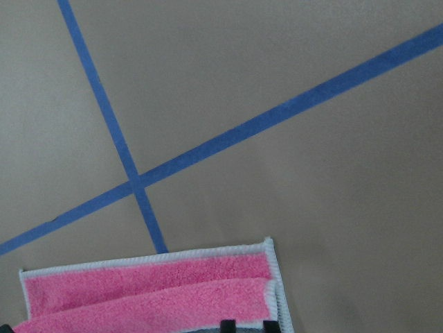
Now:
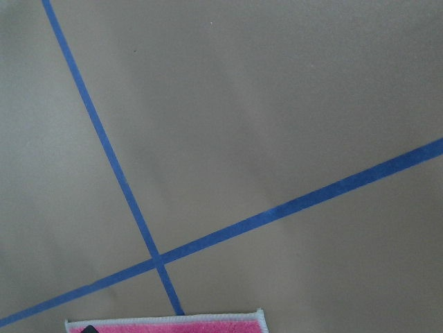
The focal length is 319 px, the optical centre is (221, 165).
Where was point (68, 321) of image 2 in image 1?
[23, 270]
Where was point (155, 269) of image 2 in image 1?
[132, 195]
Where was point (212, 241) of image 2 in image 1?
[208, 152]
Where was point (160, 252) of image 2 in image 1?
[139, 172]
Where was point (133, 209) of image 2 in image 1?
[108, 118]
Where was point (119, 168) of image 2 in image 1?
[92, 67]
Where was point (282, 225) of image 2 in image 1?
[303, 122]
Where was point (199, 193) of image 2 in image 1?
[193, 88]
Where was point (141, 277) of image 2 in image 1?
[115, 206]
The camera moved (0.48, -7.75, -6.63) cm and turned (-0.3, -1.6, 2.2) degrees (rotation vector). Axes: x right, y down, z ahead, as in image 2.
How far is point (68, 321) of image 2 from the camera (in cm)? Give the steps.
In image 1: (23, 270)
Lens distortion: small
Without the rotation = (23, 270) rotated by (0.3, 1.6, -2.2) degrees = (39, 274)
Disparity in y = 274 - 321 = -47 px
Pixels from centre = 274 - 165 = 109 px
Depth = (focal length * move down - pixels from centre * move ahead) / disparity = (319 * (-7.75) - 109 * (-6.63)) / (-47) = (-2472.25 - (-722.67)) / (-47) = -1749.58 / (-47) = 37.2 cm
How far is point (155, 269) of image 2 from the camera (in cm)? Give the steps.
In image 1: (132, 195)
Lens distortion: small
Without the rotation = (132, 195) rotated by (0.3, 1.6, -2.2) degrees = (143, 196)
Disparity in y = 196 - 269 = -73 px
Pixels from centre = 196 - 165 = 31 px
Depth = (focal length * move down - pixels from centre * move ahead) / disparity = (319 * (-7.75) - 31 * (-6.63)) / (-73) = (-2472.25 - (-205.53)) / (-73) = -2266.72 / (-73) = 31.1 cm
